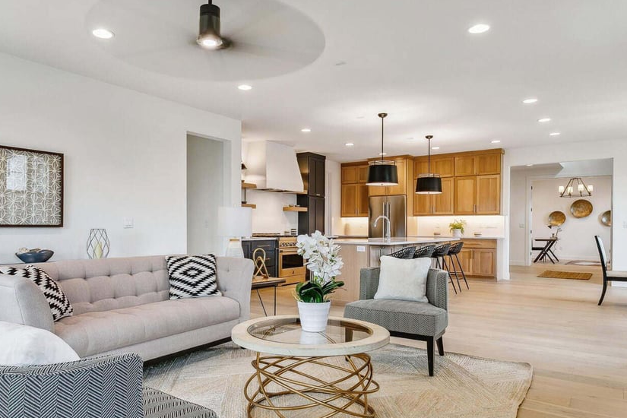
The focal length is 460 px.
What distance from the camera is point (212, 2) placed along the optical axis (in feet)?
10.1

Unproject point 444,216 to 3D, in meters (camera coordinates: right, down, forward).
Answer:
(2.76, 0.18, 10.11)

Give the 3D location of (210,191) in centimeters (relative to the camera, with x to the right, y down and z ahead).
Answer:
(-156, -25, 688)

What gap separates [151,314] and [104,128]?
8.40ft

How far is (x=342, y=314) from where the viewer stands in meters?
5.53

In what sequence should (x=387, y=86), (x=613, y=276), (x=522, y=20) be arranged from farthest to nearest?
(x=613, y=276) > (x=387, y=86) > (x=522, y=20)

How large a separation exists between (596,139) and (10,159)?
8.86 m

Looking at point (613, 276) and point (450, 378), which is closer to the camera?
point (450, 378)

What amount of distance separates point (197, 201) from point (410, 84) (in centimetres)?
368

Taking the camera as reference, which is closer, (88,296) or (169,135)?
(88,296)

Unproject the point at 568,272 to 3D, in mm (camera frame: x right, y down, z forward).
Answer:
(5675, 1456, 10837)

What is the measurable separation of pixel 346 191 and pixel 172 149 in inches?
223

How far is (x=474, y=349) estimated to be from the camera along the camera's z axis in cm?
398

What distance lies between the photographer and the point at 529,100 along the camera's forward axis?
5841 mm

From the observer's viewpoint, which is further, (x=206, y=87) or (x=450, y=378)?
(x=206, y=87)

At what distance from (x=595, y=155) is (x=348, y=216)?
4.73m

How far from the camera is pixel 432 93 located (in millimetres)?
5451

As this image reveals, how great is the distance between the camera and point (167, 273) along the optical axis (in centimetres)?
383

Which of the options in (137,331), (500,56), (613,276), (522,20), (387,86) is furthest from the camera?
(613,276)

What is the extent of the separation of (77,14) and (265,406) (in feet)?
9.76

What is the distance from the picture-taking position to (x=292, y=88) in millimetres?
5141

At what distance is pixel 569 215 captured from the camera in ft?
46.9

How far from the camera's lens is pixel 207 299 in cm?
369
